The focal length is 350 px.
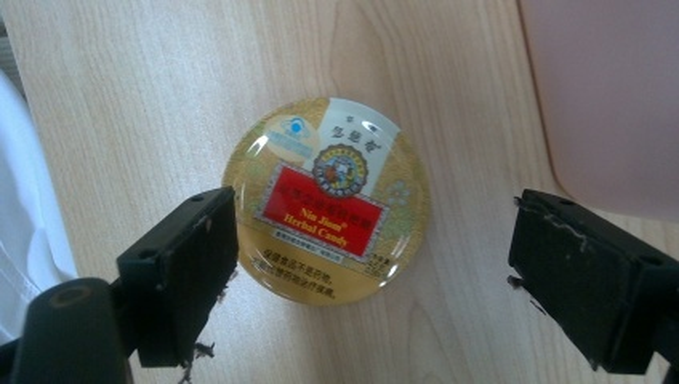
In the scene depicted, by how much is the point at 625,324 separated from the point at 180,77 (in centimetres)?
15.0

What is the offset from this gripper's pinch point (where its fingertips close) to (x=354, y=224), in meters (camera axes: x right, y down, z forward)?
(-0.004, 0.005, 0.005)

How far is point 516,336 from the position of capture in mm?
147

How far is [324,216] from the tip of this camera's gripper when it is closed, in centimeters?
1.4

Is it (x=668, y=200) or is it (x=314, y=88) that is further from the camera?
(x=314, y=88)

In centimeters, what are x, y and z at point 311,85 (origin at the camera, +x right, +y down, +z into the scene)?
(-1.1, -4.2, 13.6)

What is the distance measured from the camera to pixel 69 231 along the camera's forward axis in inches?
5.30

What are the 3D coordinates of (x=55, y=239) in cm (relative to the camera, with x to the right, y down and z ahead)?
(-14.4, 2.4, 17.5)

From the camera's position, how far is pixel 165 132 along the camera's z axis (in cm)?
13.4

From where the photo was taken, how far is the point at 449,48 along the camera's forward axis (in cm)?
13.9

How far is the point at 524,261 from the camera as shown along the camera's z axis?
0.294 feet

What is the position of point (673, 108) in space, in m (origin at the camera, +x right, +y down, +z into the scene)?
(0.085, -0.021, 0.088)

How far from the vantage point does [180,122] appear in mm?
135

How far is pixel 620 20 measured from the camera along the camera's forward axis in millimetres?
97

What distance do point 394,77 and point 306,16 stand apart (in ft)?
0.137

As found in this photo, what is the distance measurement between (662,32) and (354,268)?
105 millimetres

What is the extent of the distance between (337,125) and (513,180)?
7.9 centimetres

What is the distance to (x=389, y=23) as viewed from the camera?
0.137 m

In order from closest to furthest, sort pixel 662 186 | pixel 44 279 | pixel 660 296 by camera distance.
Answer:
pixel 660 296
pixel 662 186
pixel 44 279

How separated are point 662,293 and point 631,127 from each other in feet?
0.197

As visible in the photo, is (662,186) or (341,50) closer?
(662,186)

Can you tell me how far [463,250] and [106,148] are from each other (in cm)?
14.7

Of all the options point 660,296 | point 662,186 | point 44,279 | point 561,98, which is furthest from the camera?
point 44,279

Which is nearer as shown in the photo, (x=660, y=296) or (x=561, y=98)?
(x=660, y=296)

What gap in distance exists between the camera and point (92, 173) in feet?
0.439

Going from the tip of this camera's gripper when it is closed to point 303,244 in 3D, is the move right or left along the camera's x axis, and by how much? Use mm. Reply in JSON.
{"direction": "left", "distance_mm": 21}

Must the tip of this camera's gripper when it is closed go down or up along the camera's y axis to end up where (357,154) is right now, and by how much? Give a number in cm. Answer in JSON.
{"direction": "up", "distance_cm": 1.9}
